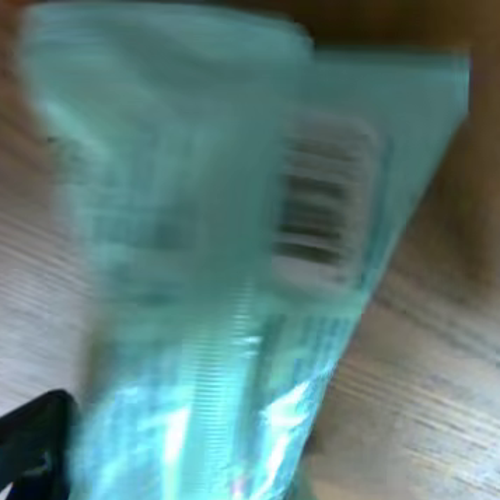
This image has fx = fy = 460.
Getting the fingertips onto the green packet requires moving 14 millimeters left, 49 millimeters up and 31 millimeters forward.
